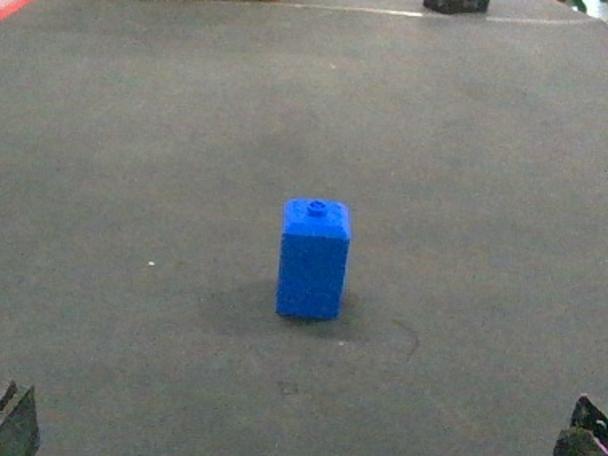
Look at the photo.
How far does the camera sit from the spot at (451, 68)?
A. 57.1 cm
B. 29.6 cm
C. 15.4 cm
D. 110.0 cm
D.
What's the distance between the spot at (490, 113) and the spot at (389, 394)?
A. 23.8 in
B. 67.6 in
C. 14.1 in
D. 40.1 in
A.
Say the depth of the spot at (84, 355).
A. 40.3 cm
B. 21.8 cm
A.
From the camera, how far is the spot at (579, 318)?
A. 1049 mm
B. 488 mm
B.
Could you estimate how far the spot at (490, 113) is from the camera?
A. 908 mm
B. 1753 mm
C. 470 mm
A.
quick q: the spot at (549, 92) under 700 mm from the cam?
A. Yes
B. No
B.
